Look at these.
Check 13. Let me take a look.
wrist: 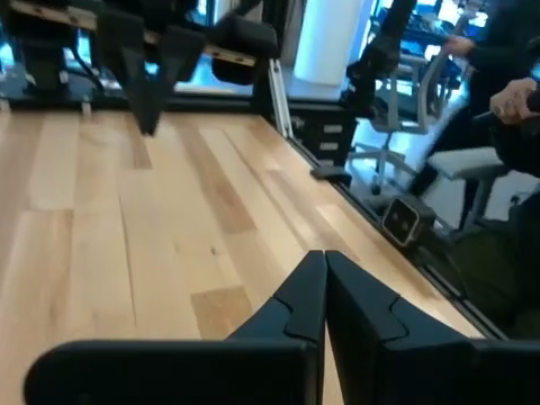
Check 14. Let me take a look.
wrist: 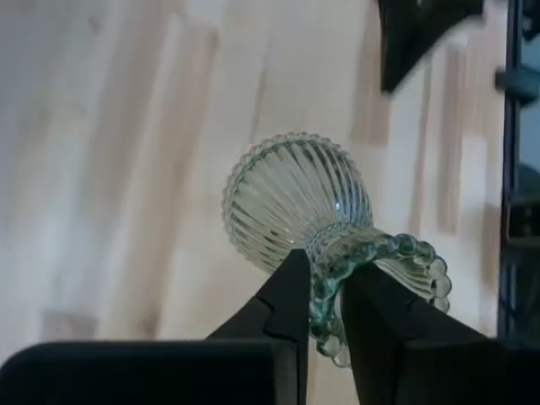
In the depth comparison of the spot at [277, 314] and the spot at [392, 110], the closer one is the spot at [277, 314].
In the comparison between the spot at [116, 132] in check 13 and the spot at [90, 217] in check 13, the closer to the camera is the spot at [90, 217] in check 13.
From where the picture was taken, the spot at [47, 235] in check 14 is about 28.5 centimetres away.
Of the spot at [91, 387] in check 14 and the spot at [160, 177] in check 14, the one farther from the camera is the spot at [160, 177] in check 14.
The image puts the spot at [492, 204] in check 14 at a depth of 37.5 centimetres.
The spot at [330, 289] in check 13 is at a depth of 8.4 centimetres.
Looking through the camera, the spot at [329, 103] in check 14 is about 35.2 centimetres away.
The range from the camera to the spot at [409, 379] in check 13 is 4.7 centimetres.
